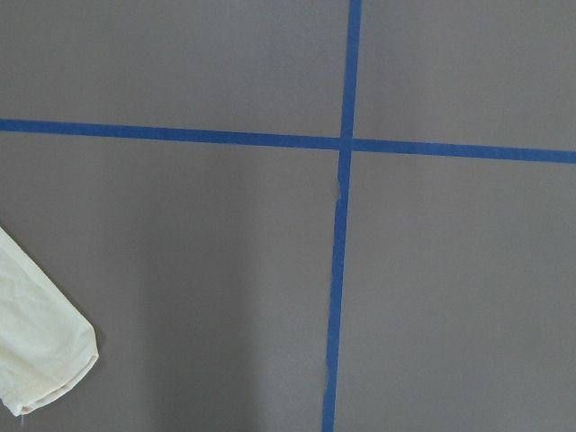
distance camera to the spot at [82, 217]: 13.5 inches
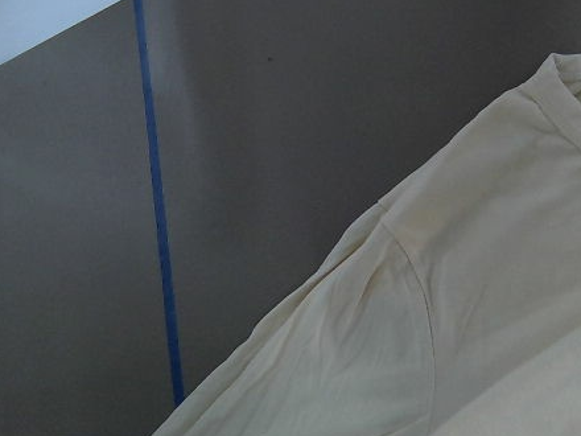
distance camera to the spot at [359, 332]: 15.5 inches
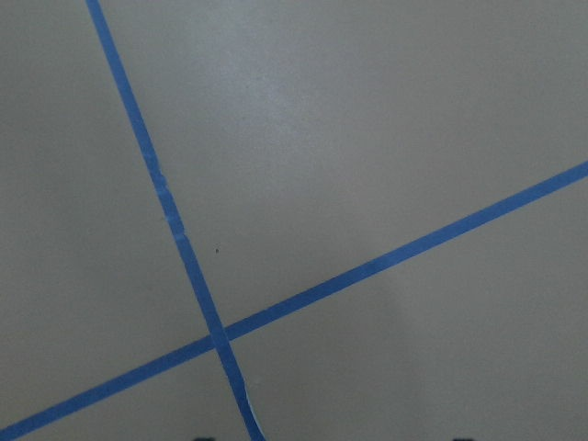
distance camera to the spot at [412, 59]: 13.1 inches
